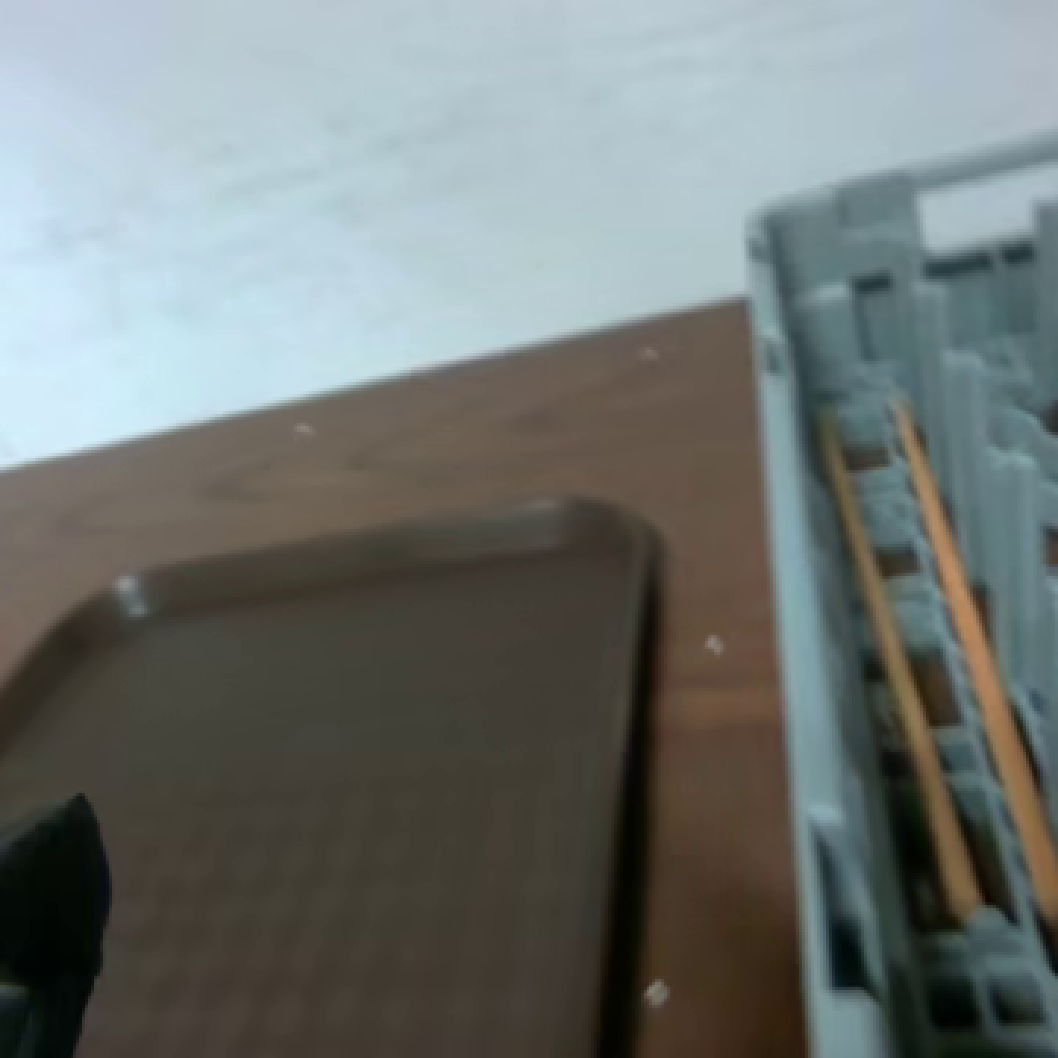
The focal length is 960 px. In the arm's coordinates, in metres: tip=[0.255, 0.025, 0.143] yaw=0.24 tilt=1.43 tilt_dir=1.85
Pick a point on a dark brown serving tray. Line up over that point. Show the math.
Dark brown serving tray: at (327, 709)
Going straight down, the gripper lands: below the picture
Error right in the picture ≈ -0.153 m
Error up in the picture ≈ 0.213 m
Picture right, in the arm's axes = (cos(yaw), sin(yaw)) = (cos(0.24), sin(0.24)) = (0.971, 0.238)
Picture up, in the arm's axes = (-sin(yaw), cos(yaw)) = (-0.238, 0.971)
Move = error right × picture right + error up × picture up = -0.153 × (0.971, 0.238) + 0.213 × (-0.238, 0.971) = (-0.199, 0.170) m
New position = tip + move = (0.255, 0.025) + (-0.199, 0.170) = (0.056, 0.195) m
Distance to move = √((-0.199)² + 0.170²) = 0.262 m
Lined up before the move (within 0.02 m)? 0.262 ≥ 0.02, so no
